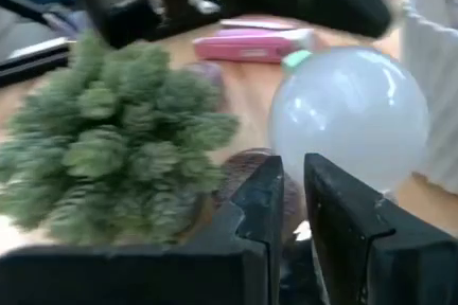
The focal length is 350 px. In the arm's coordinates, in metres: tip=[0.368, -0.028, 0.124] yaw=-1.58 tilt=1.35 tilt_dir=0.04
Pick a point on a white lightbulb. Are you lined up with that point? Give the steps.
White lightbulb: pixel (349, 118)
Where the gripper would land if lowered vertically: below the image
Offset right in the image ~ 0.020 m
Offset up in the image ~ 0.019 m
Image right, in the arm's axes = (cos(yaw), sin(yaw)) = (cos(-1.58), sin(-1.58)) = (-0.009, -1.000)
Image up, in the arm's axes = (-sin(yaw), cos(yaw)) = (1.000, -0.009)
Move = offset right * image right + offset up * image up = 0.020 * (-0.009, -1.000) + 0.019 * (1.000, -0.009) = (0.019, -0.020) m
Target = tip + move = (0.368, -0.028) + (0.019, -0.020) = (0.387, -0.048) m
Length of the move = sqrt(0.019**2 + (-0.020)**2) = 0.028 m
Lined up (within 0.02 m)? 0.028 >= 0.02, so no
